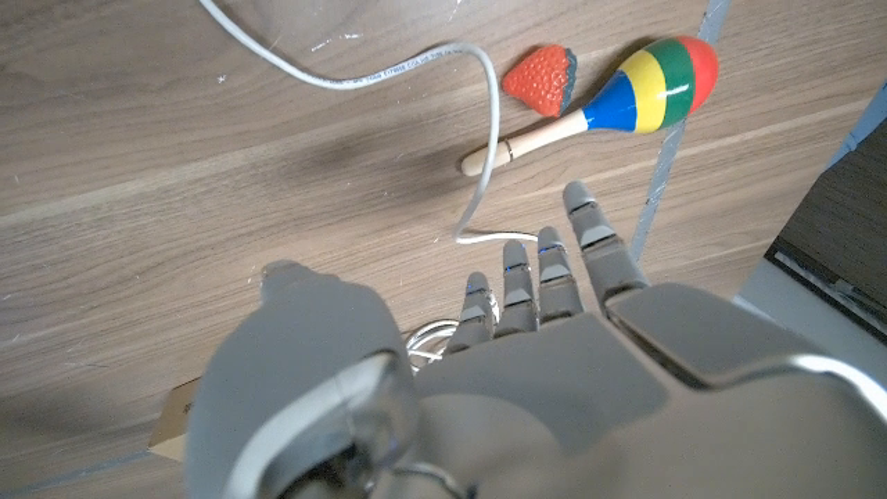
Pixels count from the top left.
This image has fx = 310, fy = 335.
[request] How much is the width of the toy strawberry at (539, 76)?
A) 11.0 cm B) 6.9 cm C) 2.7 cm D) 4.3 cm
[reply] D
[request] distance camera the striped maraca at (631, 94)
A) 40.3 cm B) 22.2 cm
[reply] B
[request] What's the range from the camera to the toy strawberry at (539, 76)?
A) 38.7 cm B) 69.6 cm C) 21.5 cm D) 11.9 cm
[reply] C
